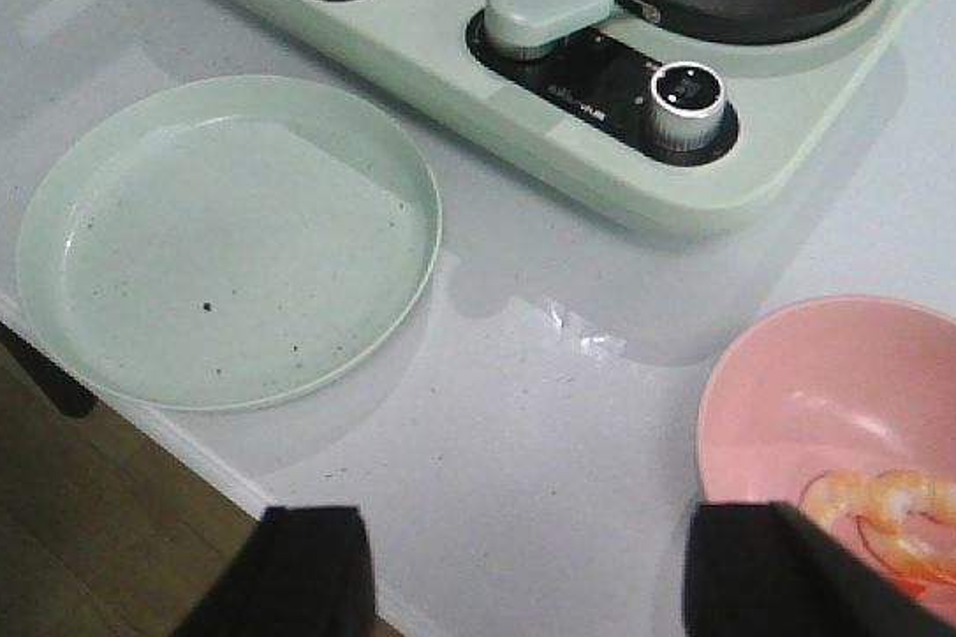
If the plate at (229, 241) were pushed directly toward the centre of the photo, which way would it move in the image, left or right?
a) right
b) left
a
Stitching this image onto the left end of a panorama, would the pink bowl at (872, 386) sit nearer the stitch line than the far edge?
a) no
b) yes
b
